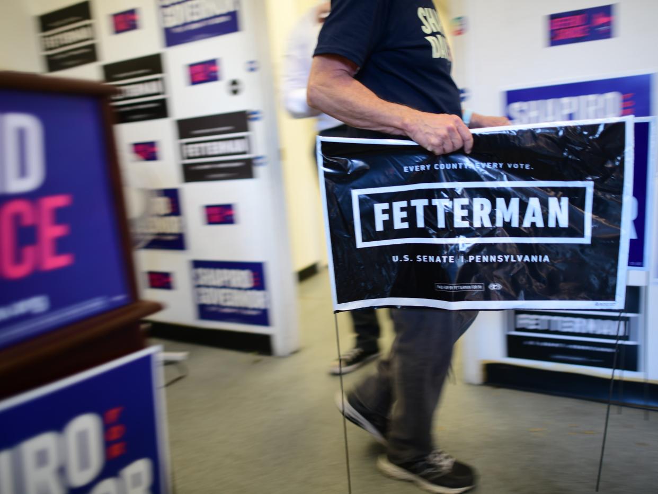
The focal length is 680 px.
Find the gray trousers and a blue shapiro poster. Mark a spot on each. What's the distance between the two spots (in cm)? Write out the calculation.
Gray trousers: at (414, 377), depth: about 158.3 cm
Blue shapiro poster: at (597, 108), depth: about 186.4 cm
Gap across the image: about 87.5 cm
Depth gap = 186.4 - 158.3 = 28.1 cm
Straight-line distance = sqrt(gap across the image^2 + depth gap^2) = sqrt(87.5^2 + 28.1^2) = 91.9 cm
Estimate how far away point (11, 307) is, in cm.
110.9
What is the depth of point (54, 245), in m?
1.17
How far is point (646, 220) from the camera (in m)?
1.77
